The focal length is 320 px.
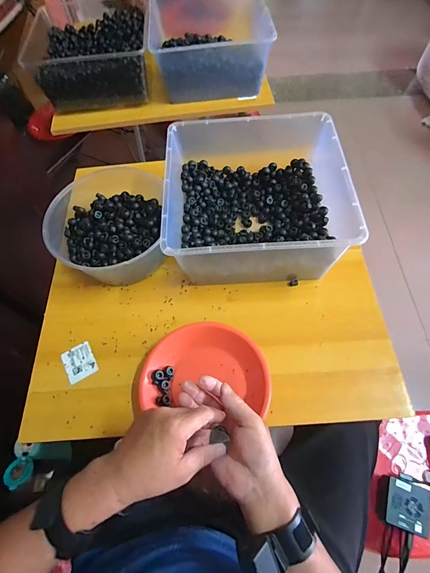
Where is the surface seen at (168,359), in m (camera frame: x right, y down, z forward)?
(-0.076, 0.119, 0.516)

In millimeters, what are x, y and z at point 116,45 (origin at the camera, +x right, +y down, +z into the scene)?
(-272, -666, 876)

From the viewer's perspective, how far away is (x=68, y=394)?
0.513m

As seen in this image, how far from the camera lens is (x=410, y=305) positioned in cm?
105.1

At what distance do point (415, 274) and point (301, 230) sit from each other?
75.5 cm

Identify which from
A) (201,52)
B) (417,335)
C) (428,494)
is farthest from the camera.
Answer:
(417,335)

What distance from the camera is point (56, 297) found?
595 mm

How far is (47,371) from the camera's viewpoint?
531 millimetres

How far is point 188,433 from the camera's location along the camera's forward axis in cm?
35.4

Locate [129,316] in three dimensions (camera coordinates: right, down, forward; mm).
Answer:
(-153, 54, 568)

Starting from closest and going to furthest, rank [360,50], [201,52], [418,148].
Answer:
[201,52] → [418,148] → [360,50]

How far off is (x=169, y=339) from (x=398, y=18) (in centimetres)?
227.5

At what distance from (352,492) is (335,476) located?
32 mm

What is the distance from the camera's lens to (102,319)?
1.868 ft

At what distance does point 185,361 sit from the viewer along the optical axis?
51.9cm

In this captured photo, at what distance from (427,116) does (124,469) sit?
5.680 ft

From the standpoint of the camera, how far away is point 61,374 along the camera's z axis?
0.528 meters

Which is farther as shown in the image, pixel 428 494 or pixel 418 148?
pixel 418 148

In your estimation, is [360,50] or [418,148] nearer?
[418,148]

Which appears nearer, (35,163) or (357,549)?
(357,549)

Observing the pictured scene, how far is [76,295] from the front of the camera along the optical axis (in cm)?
59.4

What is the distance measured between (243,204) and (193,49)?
0.412 m

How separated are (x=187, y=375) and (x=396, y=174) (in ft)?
4.088
